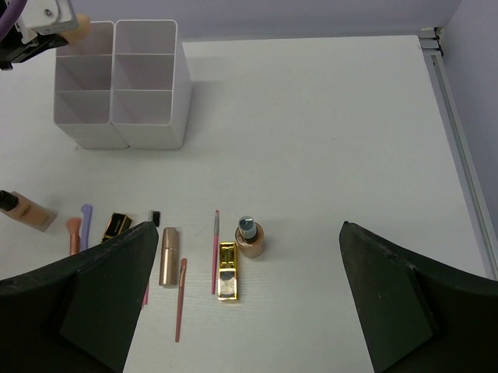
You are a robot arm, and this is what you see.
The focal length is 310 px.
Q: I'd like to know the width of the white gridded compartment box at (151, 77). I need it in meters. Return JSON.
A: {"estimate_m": 0.127}
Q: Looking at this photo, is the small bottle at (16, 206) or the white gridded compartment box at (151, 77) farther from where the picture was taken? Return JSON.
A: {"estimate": "white gridded compartment box"}
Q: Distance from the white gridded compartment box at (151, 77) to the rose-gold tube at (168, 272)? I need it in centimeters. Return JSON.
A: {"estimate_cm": 30.8}
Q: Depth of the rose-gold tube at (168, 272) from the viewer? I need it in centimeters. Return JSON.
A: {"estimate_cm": 40.7}
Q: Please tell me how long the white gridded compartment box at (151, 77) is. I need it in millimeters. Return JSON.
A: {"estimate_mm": 194}
